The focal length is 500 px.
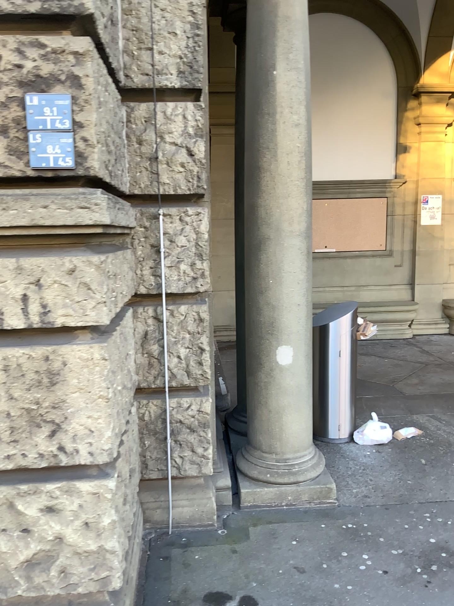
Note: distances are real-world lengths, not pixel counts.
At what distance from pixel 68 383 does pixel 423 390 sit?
12.7 ft

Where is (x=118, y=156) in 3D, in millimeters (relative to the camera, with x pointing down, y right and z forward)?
(-651, -501, 2336)

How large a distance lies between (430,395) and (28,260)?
159 inches

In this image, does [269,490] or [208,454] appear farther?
[269,490]

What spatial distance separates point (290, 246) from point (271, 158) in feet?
1.65

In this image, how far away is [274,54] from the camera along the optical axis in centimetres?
274

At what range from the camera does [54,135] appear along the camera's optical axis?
164cm

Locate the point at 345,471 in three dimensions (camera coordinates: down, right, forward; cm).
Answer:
(116, 80, 335)

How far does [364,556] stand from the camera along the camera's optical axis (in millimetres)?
2500

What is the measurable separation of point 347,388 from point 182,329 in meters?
1.73

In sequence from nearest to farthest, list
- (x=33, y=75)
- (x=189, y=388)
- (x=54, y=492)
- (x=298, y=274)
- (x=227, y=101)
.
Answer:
(x=33, y=75) < (x=54, y=492) < (x=189, y=388) < (x=298, y=274) < (x=227, y=101)

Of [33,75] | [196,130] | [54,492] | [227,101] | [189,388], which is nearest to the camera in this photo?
[33,75]

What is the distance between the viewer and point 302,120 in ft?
9.36

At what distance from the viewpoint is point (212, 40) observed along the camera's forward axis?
3.55 m

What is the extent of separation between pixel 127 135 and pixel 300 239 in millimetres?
1118

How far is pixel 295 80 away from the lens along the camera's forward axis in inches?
110

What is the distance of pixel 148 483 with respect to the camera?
278cm

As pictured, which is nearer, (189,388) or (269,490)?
(189,388)

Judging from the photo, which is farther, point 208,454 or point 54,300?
point 208,454

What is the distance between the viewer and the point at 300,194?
9.43 ft

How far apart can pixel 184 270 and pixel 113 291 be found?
0.86m

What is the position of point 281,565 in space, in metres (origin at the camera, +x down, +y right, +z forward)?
(1.31, 0.27, 2.44)

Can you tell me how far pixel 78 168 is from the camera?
1673 millimetres
